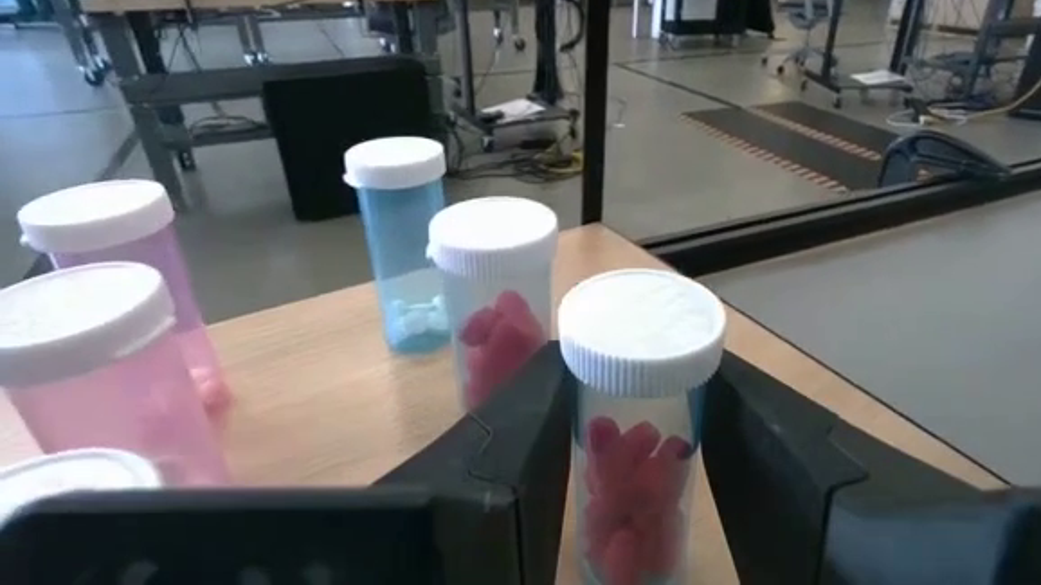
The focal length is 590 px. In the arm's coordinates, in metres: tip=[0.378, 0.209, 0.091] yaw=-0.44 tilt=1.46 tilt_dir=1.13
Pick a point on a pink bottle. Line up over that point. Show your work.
Pink bottle: at (634, 409)
Where the gripper would land: (635, 368)
Offset right in the picture ≈ -0.002 m
Offset up in the picture ≈ -0.019 m
Picture right, in the arm's axes = (cos(yaw), sin(yaw)) = (cos(-0.44), sin(-0.44)) = (0.905, -0.426)
Picture up, in the arm's axes = (-sin(yaw), cos(yaw)) = (0.426, 0.905)
Move = offset right × picture right + offset up × picture up = -0.002 × (0.905, -0.426) + (-0.019) × (0.426, 0.905) = (-0.010, -0.016) m
New position = tip + move = (0.378, 0.209) + (-0.010, -0.016) = (0.368, 0.193) m
Length of the move = √((-0.010)² + (-0.016)²) = 0.019 m
Lined up before moving (within 0.02 m)? 0.019 < 0.02, so yes
